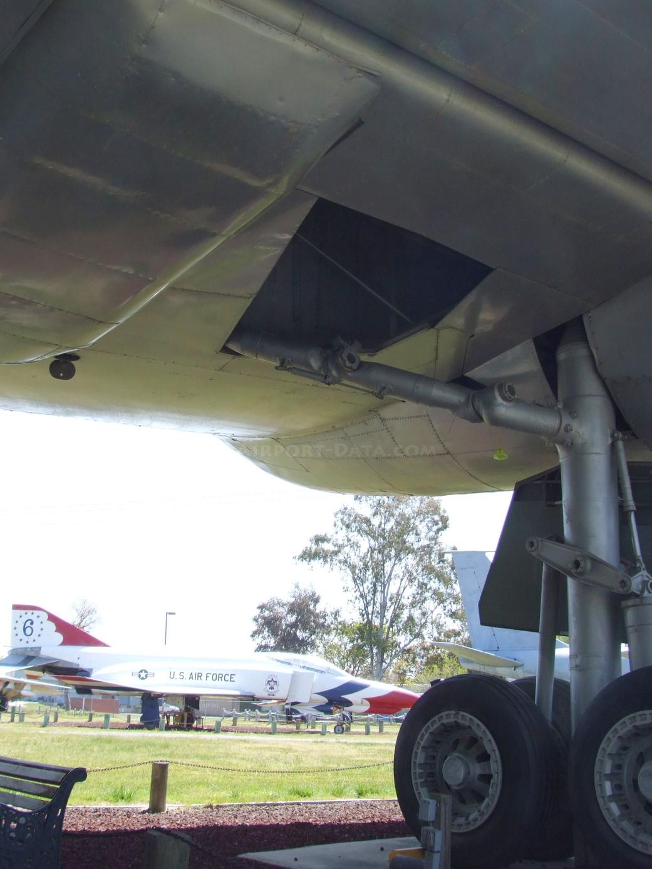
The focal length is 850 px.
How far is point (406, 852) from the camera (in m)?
4.973
